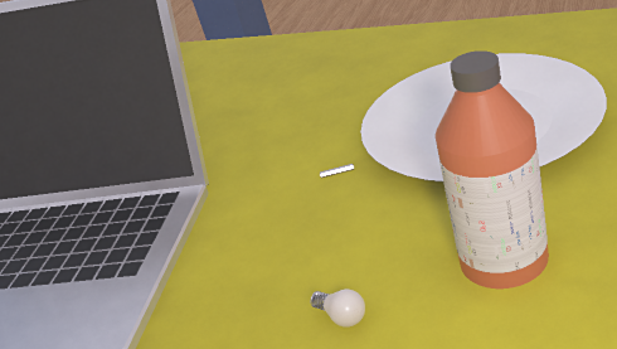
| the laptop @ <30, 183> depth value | 29.5in |
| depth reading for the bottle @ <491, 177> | 18.0in |
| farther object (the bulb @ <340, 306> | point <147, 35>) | point <147, 35> |
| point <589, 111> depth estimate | 25.0in |
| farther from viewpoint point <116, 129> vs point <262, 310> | point <116, 129> |
